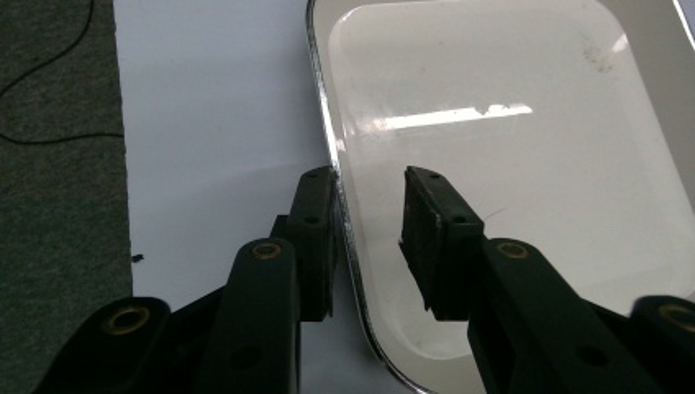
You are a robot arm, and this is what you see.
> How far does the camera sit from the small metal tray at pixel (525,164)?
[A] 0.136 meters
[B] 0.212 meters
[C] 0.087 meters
A
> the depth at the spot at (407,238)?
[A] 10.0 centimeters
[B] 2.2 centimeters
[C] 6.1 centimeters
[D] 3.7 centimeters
A
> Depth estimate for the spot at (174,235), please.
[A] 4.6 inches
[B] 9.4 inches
A
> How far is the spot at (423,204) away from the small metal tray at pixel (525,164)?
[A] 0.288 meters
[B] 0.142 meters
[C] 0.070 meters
C
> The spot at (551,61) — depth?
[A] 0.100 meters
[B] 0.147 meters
B
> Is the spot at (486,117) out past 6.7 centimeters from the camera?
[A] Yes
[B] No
A
